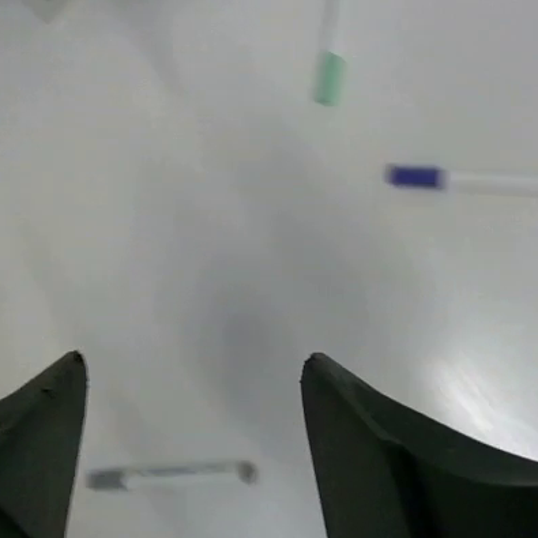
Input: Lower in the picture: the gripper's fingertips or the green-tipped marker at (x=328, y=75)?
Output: the gripper's fingertips
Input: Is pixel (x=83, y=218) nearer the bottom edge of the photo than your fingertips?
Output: no
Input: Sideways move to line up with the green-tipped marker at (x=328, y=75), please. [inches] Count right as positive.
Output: +3.4
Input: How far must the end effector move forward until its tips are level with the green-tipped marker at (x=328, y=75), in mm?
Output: 253
